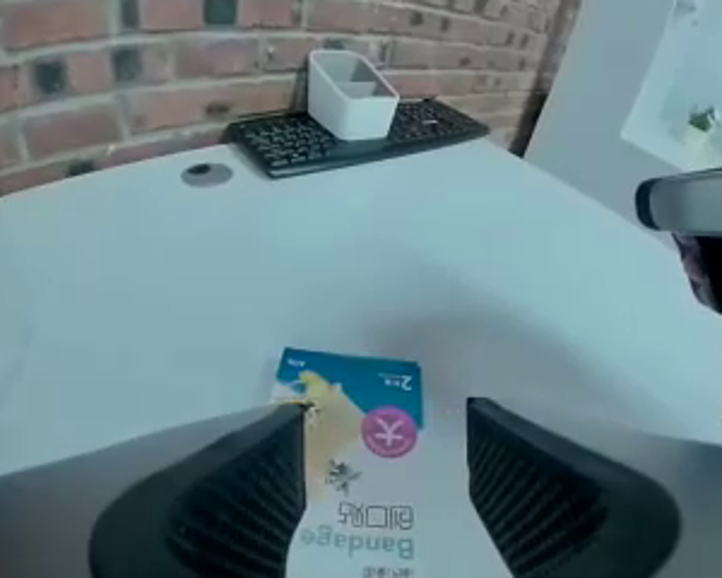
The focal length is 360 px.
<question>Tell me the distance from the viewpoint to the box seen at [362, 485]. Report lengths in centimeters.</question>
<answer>approx. 17.9 centimeters</answer>
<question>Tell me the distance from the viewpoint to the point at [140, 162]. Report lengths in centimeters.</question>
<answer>approx. 38.6 centimeters</answer>
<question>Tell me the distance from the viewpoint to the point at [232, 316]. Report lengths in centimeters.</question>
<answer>approx. 26.2 centimeters</answer>
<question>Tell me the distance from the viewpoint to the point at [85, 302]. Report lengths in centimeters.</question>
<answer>approx. 24.4 centimeters</answer>
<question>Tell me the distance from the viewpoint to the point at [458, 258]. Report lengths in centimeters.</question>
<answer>approx. 34.7 centimeters</answer>
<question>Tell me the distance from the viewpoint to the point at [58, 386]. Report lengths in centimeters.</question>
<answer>approx. 19.8 centimeters</answer>
